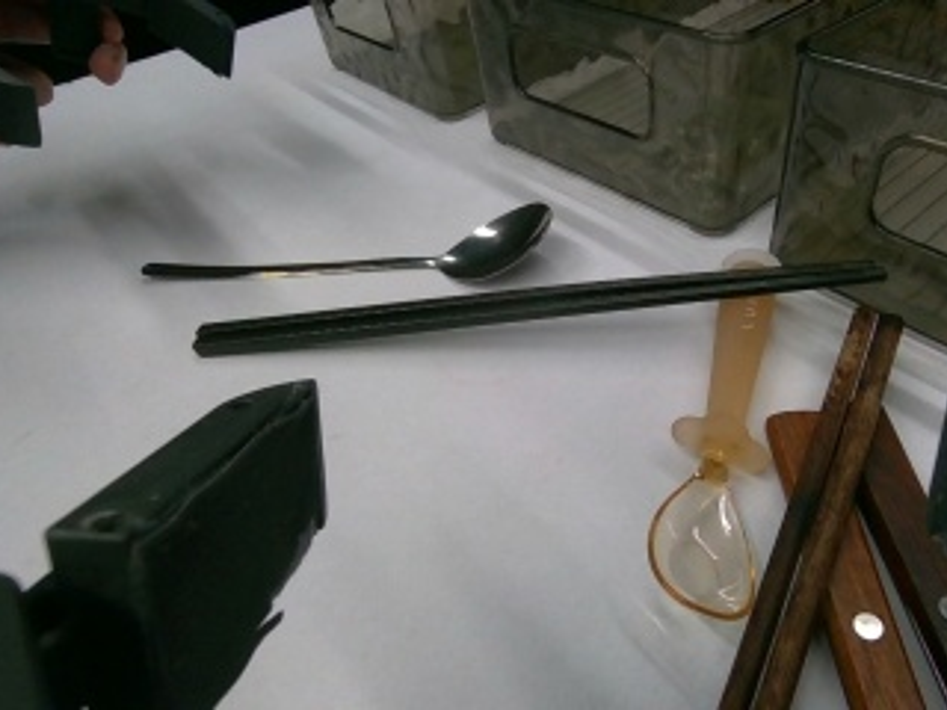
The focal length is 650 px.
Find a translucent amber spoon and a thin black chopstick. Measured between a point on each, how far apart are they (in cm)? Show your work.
Translucent amber spoon: at (696, 545), depth ≈ 16.1 cm
Thin black chopstick: at (273, 332), depth ≈ 23.4 cm
Gap in the image plane ≈ 14.9 cm
Depth gap = 23.4 − 16.1 = 7.3 cm
Straight-line distance = √(gap in the image plane² + depth gap²) = √(14.9² + 7.3²) = 16.6 cm
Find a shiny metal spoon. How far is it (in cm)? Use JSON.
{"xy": [492, 249], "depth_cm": 24.1}
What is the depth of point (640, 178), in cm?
26.4
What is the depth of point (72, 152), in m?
0.392
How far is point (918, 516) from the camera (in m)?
0.154
